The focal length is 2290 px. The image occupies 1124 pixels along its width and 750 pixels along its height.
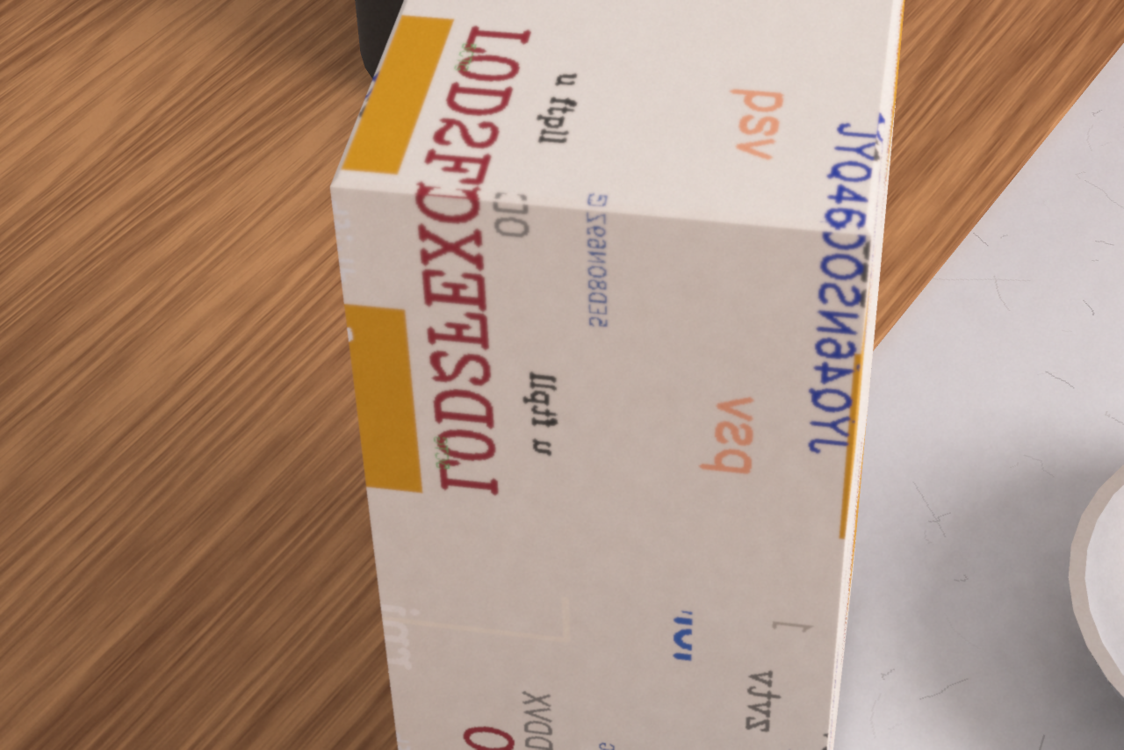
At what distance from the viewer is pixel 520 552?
0.31 meters

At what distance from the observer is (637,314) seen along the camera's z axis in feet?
0.92

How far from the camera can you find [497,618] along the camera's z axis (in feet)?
1.06

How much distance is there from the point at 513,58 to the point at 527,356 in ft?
0.12

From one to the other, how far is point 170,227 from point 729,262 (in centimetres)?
28.8

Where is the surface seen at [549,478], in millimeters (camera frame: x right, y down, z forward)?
(-2, 14, 302)

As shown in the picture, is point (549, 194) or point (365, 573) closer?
point (549, 194)

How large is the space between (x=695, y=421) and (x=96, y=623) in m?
0.20

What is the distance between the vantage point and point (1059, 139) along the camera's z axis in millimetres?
555

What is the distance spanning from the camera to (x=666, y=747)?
336mm

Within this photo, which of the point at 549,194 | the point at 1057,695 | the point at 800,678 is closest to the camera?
the point at 549,194

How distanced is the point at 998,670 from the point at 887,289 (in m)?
0.11

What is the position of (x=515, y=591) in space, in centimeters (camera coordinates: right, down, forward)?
(-0.7, 3.0, 31.8)

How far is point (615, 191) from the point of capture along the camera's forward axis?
0.27m

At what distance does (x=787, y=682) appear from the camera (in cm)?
32.2

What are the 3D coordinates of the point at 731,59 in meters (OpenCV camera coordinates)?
(0.021, -0.040, 0.289)

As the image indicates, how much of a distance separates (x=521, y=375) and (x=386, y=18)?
281mm

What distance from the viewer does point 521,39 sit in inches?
11.56

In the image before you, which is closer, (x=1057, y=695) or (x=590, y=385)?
(x=590, y=385)

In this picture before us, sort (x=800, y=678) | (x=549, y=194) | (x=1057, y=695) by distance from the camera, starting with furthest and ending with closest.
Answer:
(x=1057, y=695) → (x=800, y=678) → (x=549, y=194)

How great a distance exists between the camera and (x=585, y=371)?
287 millimetres

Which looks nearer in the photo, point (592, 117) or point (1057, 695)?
point (592, 117)

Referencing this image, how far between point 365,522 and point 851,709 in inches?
4.16
